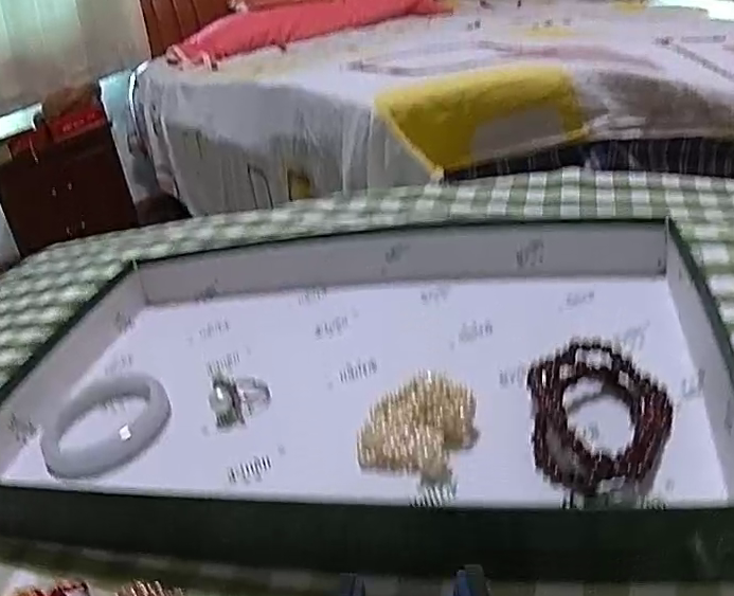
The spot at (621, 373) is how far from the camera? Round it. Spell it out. twenty-four centimetres
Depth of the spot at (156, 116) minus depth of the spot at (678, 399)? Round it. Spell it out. one hundred fifty-four centimetres
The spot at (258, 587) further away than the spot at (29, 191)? no
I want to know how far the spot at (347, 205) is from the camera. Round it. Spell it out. fifty-three centimetres
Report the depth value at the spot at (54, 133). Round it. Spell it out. one hundred ninety-four centimetres
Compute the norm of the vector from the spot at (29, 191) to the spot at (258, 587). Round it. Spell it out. two hundred eleven centimetres
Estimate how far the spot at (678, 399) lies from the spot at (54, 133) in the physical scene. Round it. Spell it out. two hundred sixteen centimetres
